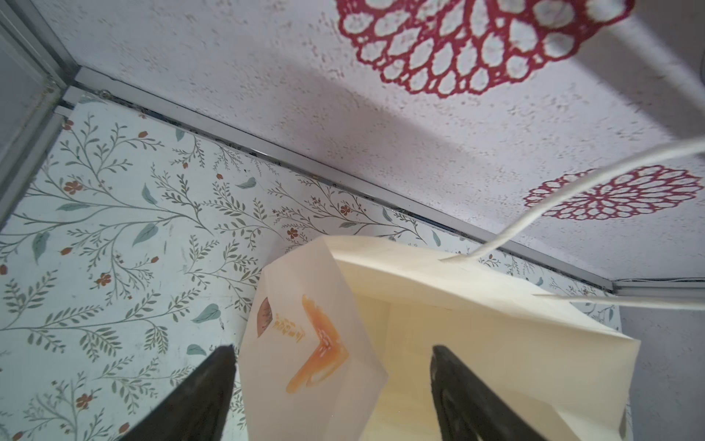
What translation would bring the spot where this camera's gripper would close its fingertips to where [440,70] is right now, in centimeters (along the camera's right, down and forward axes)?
(10.6, -18.5, 14.5)

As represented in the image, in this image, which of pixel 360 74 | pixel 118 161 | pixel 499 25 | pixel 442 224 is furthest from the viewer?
pixel 442 224

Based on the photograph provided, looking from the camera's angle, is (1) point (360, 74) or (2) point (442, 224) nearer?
(1) point (360, 74)

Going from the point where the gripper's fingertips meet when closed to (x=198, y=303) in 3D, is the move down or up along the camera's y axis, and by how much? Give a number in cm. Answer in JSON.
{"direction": "down", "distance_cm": 4.7}

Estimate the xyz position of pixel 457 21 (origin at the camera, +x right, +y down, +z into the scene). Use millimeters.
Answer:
(101, -149, 199)

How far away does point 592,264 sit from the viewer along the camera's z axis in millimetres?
589

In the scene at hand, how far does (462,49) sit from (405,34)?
52 millimetres

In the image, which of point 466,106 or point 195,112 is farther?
point 195,112

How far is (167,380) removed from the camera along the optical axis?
0.926 feet

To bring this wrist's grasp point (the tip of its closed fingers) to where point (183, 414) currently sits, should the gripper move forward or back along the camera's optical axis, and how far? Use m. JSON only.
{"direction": "back", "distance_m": 0.029}

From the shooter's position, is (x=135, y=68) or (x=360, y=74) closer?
(x=360, y=74)

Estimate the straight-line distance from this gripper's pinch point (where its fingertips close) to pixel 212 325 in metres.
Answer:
0.270

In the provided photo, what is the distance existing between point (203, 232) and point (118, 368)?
6.33 inches

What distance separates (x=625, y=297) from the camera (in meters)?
0.629

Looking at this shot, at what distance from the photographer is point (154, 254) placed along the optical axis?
302mm

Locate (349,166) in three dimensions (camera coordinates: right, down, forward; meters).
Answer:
(0.028, -0.083, 0.420)

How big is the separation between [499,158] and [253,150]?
1.143 ft

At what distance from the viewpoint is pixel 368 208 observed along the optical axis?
415mm

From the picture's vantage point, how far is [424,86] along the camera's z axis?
25.9 cm

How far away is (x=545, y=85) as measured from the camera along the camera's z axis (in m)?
0.233

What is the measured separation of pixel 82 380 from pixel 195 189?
223mm

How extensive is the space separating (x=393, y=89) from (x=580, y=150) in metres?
0.237

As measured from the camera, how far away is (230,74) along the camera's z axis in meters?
0.294

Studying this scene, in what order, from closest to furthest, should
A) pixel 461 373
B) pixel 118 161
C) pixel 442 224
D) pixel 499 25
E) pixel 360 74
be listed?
pixel 461 373 → pixel 499 25 → pixel 360 74 → pixel 118 161 → pixel 442 224

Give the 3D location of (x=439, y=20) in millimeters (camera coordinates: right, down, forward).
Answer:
(88, -151, 200)

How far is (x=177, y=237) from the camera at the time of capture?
1.029 feet

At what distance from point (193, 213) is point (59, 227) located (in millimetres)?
135
